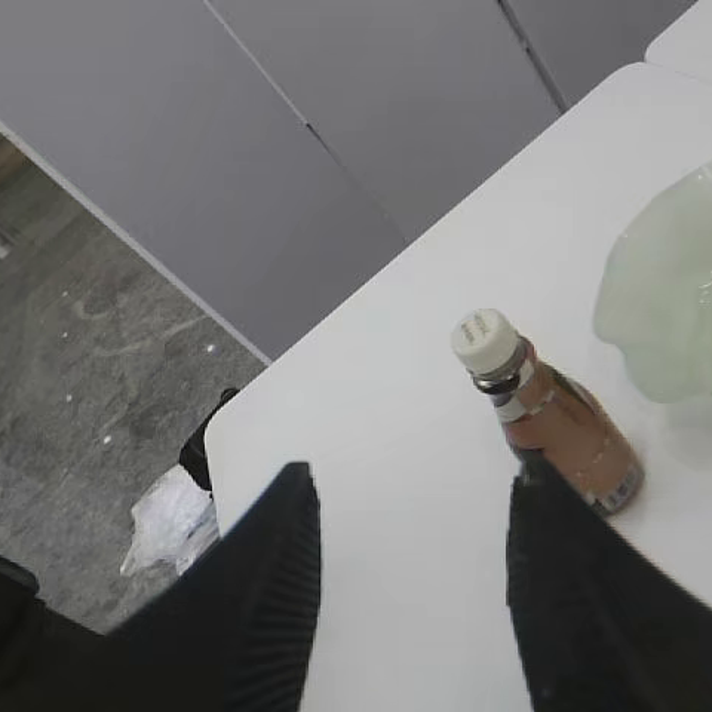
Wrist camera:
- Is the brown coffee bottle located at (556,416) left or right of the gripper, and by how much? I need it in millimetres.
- right 84 mm
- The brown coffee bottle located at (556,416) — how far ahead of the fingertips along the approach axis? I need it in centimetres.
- 24.0 cm
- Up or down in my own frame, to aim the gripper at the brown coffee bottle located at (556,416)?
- down
